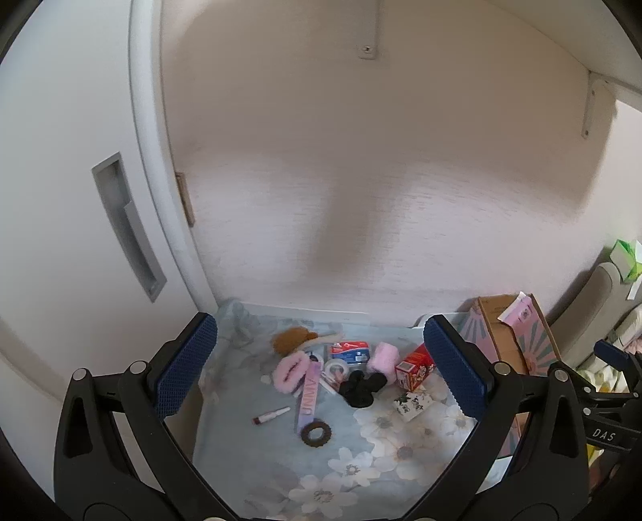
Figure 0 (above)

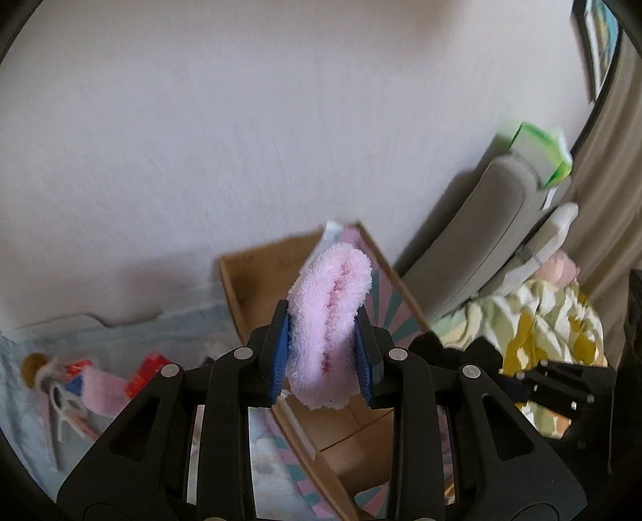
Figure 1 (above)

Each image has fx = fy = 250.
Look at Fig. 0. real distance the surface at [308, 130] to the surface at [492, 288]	37.8 cm.
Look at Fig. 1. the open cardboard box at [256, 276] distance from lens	28.1 cm.
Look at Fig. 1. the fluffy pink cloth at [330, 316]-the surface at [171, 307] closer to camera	The fluffy pink cloth at [330, 316].
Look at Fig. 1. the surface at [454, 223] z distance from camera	40.7 cm.
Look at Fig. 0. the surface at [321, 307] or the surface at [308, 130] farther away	The surface at [321, 307].
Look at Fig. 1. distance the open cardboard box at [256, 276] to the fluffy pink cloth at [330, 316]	19.0 cm.
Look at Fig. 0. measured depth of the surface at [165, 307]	31.2 cm.
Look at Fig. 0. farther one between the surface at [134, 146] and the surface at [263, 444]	The surface at [263, 444].
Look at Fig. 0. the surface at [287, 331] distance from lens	43.6 cm.
